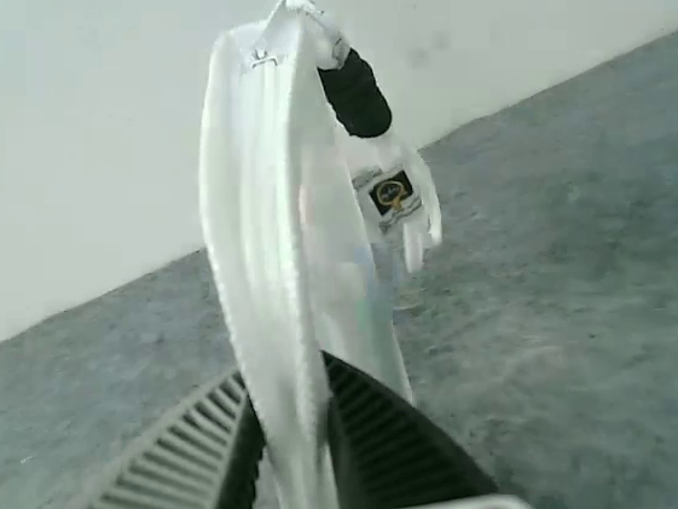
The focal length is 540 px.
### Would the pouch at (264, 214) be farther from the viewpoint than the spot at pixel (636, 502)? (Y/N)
N

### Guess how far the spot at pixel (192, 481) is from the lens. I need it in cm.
approximately 8.3 cm

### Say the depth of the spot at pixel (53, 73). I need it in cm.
approximately 38.8 cm

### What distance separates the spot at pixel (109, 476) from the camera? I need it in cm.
approximately 8.5 cm

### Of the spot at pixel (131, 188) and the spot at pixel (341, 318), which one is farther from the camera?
the spot at pixel (131, 188)

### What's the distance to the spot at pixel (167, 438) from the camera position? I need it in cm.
approximately 9.5 cm

